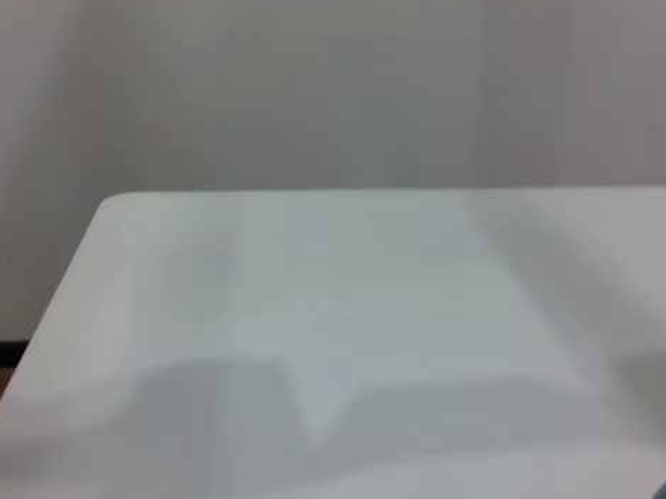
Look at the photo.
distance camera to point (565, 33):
1128 millimetres
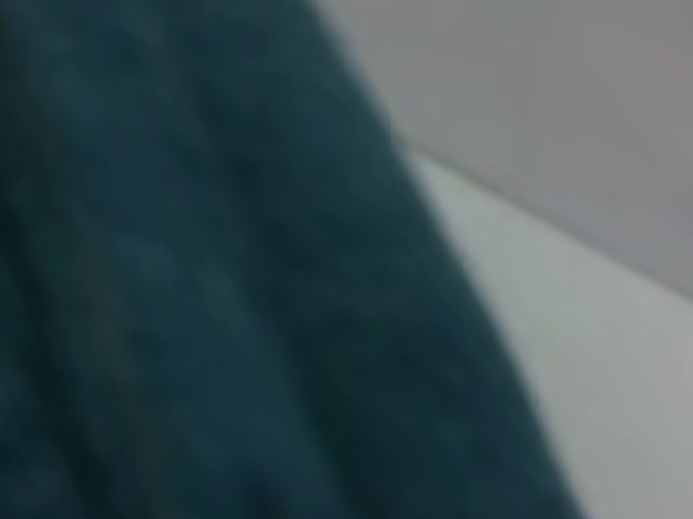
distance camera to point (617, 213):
415 millimetres
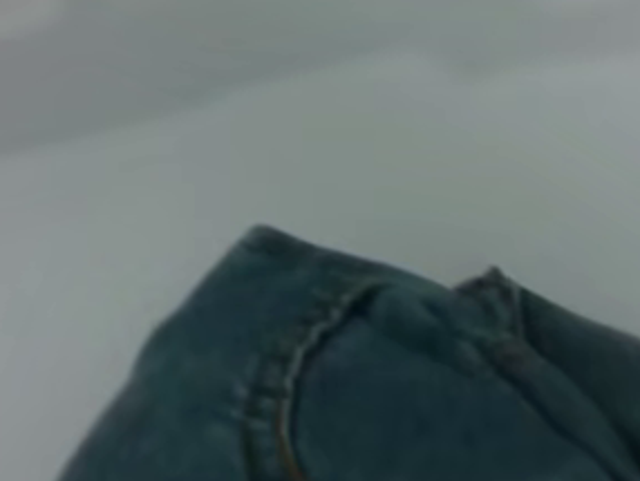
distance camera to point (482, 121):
390 millimetres
